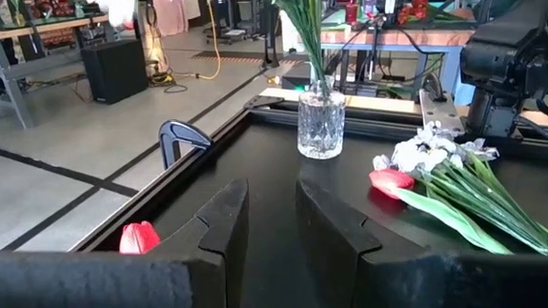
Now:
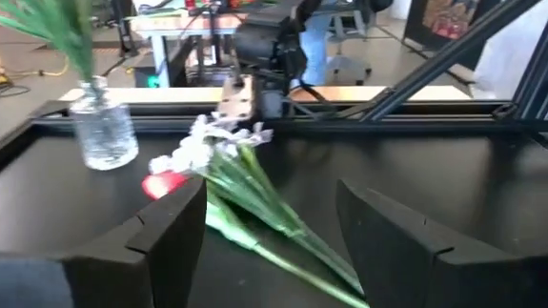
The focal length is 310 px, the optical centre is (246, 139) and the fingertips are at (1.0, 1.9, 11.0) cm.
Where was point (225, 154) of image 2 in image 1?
[450, 163]
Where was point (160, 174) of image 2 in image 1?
[384, 171]
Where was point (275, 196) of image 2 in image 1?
[529, 216]
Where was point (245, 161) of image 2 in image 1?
[478, 174]
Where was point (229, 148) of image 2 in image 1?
[453, 158]
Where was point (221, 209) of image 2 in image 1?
[462, 216]
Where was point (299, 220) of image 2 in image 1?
out of view
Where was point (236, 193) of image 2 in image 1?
[476, 203]
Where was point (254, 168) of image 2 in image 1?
[496, 183]
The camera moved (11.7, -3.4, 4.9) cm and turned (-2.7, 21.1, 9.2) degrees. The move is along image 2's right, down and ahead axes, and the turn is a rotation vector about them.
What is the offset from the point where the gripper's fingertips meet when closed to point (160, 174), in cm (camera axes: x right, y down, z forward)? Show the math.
Same point in image 1: (384, 171)
Lens distortion: small
Without the rotation = (384, 171) rotated by (2.7, -21.1, -9.2) degrees = (264, 142)
Disparity in x = 264 - 160 = 104 px
Pixels from centre = 264 - 246 = 18 px
Depth = (focal length * move right - pixels from centre * move ahead) / disparity = (310 * 11.7 - 18 * 4.9) / 104 = (3627 - 88.2) / 104 = 3538.8 / 104 = 34.0 cm
Right of the camera = (x - centre x) * depth / focal length = (160 - 246) * 34.0 / 310 = -9.4 cm
Down from the camera = (y - centre y) * depth / focal length = (174 - 139) * 34.0 / 310 = 3.8 cm
Offset = (right, down, depth) - fingertips = (-9.4, 3.8, 34.0) - (1.0, 1.9, 11.0) = (-10.4, 1.9, 23.0) cm
If I closed now, would that point be between the fingertips? no
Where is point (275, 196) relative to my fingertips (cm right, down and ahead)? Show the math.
Same point in image 1: (529, 216)
Lens distortion: small
Without the rotation = (529, 216) rotated by (2.7, -21.1, -9.2) degrees = (371, 158)
Disparity in x = 371 - 275 = 96 px
Pixels from centre = 371 - 246 = 125 px
Depth = (focal length * move right - pixels from centre * move ahead) / disparity = (310 * 11.7 - 125 * 4.9) / 96 = (3627 - 612.5) / 96 = 3014.5 / 96 = 31.4 cm
Right of the camera = (x - centre x) * depth / focal length = (275 - 246) * 31.4 / 310 = 2.9 cm
Down from the camera = (y - centre y) * depth / focal length = (196 - 139) * 31.4 / 310 = 5.8 cm
Offset = (right, down, depth) - fingertips = (2.9, 5.8, 31.4) - (1.0, 1.9, 11.0) = (1.9, 3.9, 20.4) cm
If I closed now, would that point be between the fingertips? no
